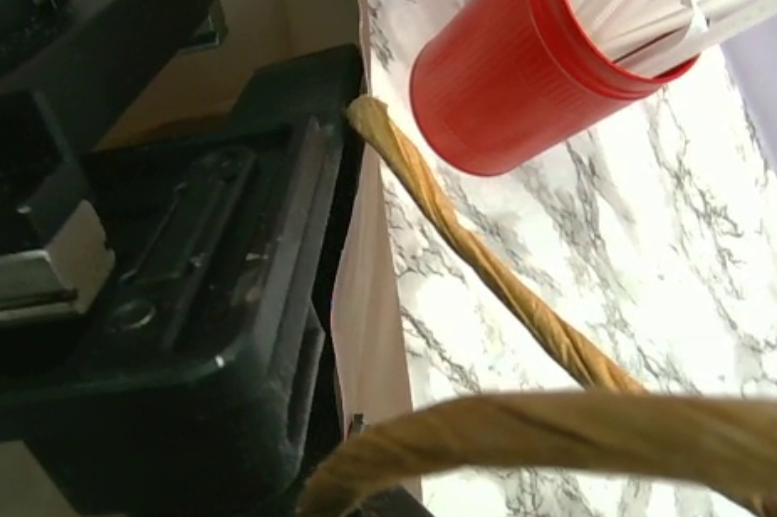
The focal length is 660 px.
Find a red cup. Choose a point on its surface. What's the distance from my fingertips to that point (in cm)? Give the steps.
Where the fingertips would meet: pixel (350, 438), depth ≈ 14.9 cm
Red cup: pixel (512, 79), depth ≈ 36.3 cm
Ahead = object depth - fingertip depth = 36.3 - 14.9 = 21.4 cm
Right of the fingertips ≈ 8.1 cm
Down from the fingertips ≈ -17.0 cm
Straight-line distance = sqrt(ahead^2 + right^2 + down^2) = sqrt(21.4^2 + 8.1^2 + (-17.0)^2) = 28.5 cm
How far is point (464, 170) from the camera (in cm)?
45.9
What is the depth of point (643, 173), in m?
0.53
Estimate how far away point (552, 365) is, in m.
0.48
